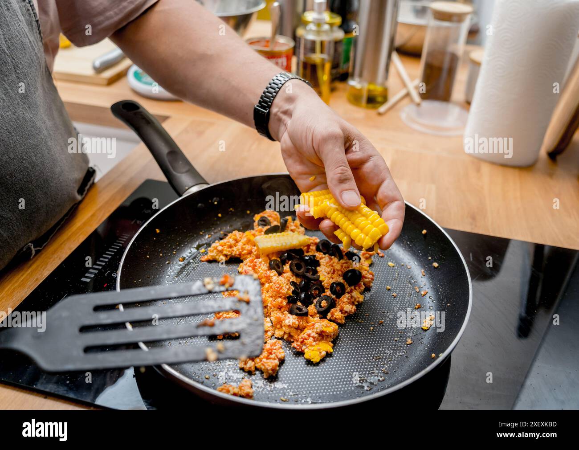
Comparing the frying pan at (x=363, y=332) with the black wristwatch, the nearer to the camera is the frying pan.
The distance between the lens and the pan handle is 540 millimetres.
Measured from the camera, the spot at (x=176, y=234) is 515 millimetres away.
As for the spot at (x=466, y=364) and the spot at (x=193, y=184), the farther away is the spot at (x=193, y=184).
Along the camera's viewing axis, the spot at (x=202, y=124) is 698 millimetres out.
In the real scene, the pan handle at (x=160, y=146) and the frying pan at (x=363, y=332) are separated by 252 millimetres, point to point.
